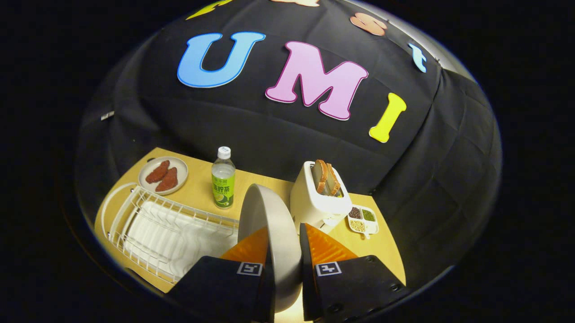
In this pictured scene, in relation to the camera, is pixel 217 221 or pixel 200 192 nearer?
pixel 217 221

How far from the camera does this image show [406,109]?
52.1 centimetres

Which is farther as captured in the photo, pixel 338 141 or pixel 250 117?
pixel 338 141

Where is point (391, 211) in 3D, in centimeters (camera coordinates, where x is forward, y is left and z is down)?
(76.2, -65.5, 32.9)

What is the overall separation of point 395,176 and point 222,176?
956 mm

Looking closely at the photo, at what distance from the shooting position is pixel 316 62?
376mm

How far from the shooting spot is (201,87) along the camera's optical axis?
378 millimetres

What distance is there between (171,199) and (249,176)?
301 millimetres

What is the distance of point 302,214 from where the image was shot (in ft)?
1.113

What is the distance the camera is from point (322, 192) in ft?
1.173

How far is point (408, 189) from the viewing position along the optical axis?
682 millimetres

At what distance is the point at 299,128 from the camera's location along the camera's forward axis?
53.7cm

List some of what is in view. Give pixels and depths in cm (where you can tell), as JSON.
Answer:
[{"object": "grey plate", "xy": [269, 219]}, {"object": "green label", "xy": [223, 177], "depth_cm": 30.3}, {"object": "wooden table", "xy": [197, 189], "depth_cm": 39.0}, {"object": "white wire dish rack", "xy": [157, 229]}]

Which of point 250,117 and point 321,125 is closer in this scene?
point 250,117

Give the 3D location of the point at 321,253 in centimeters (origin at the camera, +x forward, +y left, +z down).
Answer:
(8.2, -2.0, 6.6)

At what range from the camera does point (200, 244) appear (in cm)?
24.8

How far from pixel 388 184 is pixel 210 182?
987mm

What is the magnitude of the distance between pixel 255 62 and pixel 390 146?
30.09 inches
